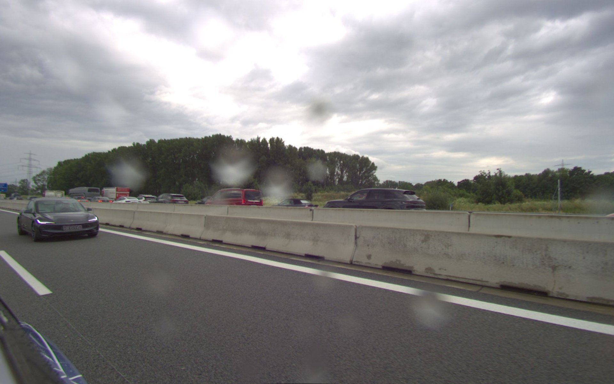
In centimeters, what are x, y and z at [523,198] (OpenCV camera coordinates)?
(3471, 122, 5018)

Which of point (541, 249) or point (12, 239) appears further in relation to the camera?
point (12, 239)

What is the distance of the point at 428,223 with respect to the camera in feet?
33.6

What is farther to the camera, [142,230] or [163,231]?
[142,230]

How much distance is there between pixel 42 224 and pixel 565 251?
1592 cm

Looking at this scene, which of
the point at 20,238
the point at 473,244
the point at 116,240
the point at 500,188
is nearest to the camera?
the point at 473,244

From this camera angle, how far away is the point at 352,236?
6.87m

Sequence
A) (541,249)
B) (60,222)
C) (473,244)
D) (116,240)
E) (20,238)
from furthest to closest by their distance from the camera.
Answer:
(60,222)
(20,238)
(116,240)
(473,244)
(541,249)

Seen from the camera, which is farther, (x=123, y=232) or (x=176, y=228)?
(x=123, y=232)

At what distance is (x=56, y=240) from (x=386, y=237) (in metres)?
11.2

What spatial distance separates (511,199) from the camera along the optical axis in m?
45.9

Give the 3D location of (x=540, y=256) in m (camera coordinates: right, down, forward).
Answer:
(3.53, 0.94, 4.73)

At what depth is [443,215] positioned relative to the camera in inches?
390

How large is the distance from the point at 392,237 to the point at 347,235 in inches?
40.9

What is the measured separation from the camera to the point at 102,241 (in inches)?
419

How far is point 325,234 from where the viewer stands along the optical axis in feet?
24.2

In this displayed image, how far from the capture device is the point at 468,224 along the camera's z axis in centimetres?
941

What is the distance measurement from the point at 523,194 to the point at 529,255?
5523cm

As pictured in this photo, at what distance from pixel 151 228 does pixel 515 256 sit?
1269 cm

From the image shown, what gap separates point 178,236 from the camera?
1165cm

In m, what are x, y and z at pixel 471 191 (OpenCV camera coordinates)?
(28.84, 0.12, 54.37)

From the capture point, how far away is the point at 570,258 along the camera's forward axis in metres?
4.55

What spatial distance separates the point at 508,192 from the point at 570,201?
12024mm
